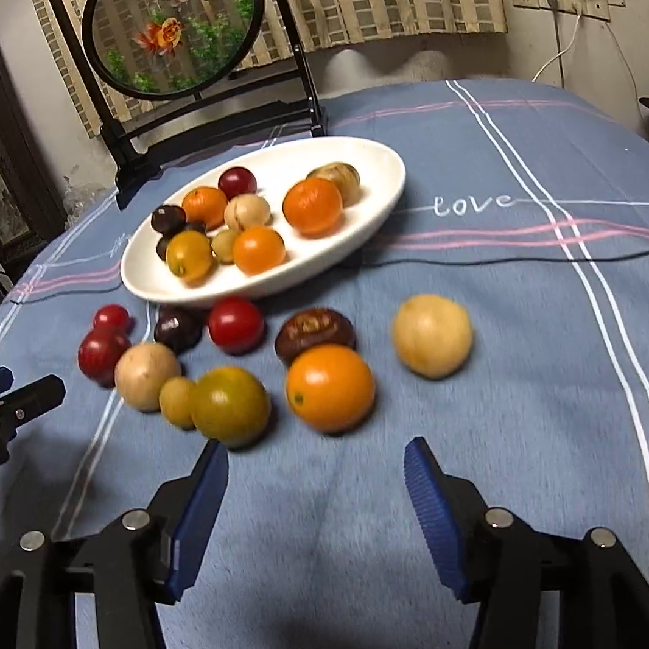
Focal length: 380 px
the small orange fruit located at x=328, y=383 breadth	3.8cm.
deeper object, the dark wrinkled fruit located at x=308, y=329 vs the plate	The plate.
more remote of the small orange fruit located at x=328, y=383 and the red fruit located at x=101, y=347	The red fruit.
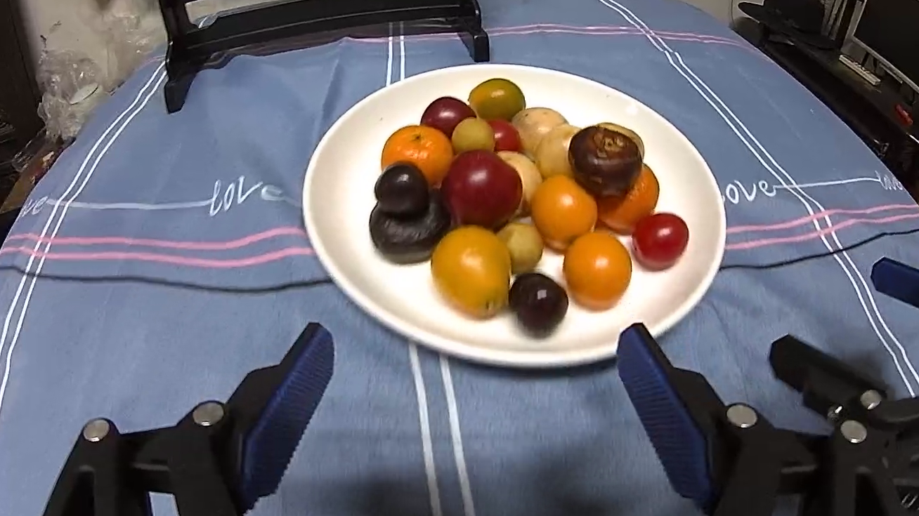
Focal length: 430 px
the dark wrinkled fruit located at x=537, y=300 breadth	2.8cm.
